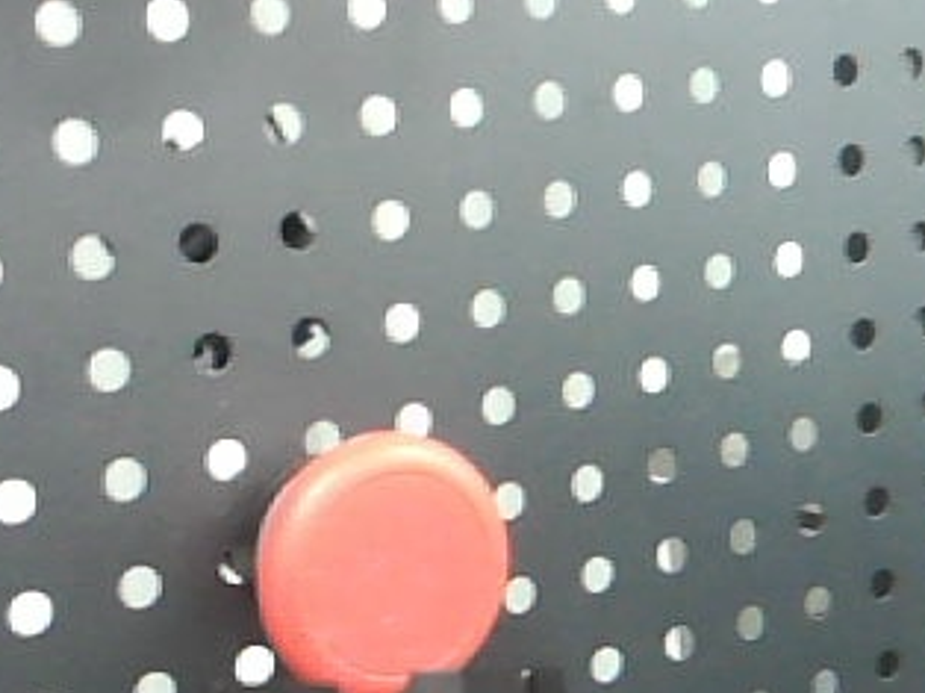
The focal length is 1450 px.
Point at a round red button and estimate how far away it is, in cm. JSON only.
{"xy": [387, 535], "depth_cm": 21.2}
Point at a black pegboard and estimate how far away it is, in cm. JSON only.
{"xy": [687, 151], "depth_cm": 24.8}
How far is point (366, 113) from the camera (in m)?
0.219
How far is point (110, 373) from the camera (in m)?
0.206
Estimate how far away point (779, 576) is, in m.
0.269
